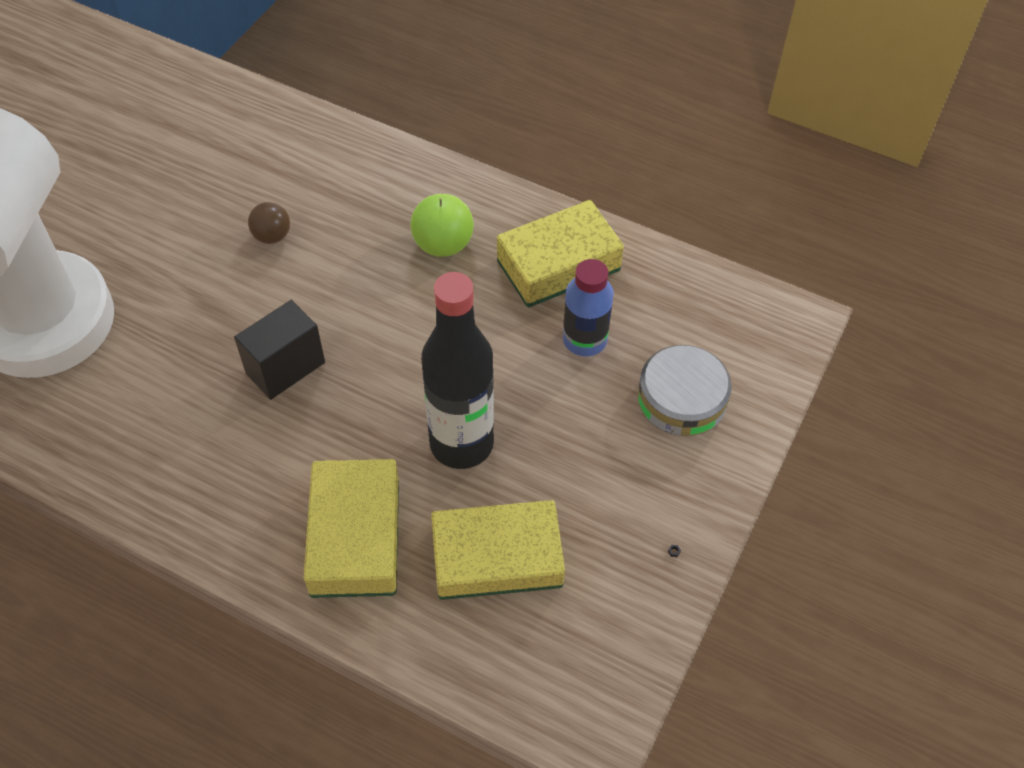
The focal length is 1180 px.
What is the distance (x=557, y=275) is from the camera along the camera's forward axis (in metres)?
1.162

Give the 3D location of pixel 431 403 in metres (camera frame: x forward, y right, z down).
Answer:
(1.008, -0.069, 0.017)

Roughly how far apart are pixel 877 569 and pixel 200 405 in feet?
3.886

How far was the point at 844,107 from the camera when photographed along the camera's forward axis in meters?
2.319

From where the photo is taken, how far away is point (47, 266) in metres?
1.077

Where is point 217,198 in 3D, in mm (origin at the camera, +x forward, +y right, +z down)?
(1261, -314, -198)

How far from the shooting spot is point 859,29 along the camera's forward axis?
2.170 metres

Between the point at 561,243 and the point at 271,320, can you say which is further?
the point at 561,243

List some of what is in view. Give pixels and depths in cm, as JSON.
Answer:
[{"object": "bottle", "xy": [458, 378], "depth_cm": 96.2}, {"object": "block", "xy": [280, 349], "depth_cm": 107.8}]

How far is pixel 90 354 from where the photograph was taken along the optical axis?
1.143m

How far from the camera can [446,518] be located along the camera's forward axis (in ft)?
3.341

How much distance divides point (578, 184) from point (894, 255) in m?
0.615

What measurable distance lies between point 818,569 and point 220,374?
43.36 inches

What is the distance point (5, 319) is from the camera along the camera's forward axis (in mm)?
1101

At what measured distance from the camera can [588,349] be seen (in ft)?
3.749

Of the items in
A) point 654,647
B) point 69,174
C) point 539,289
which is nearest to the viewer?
point 654,647

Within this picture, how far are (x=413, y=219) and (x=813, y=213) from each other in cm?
129.6

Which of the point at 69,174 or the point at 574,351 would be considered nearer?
the point at 574,351
